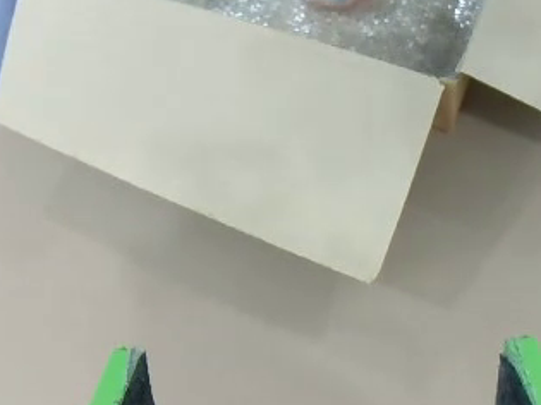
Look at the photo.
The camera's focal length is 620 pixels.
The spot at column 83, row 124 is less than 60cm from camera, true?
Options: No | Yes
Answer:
Yes
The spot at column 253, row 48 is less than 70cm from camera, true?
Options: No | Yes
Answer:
Yes
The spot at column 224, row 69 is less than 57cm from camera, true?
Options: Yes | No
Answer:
Yes
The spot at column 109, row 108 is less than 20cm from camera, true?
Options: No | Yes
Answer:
No
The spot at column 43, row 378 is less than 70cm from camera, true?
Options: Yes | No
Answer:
Yes
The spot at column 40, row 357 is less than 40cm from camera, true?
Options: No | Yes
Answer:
No
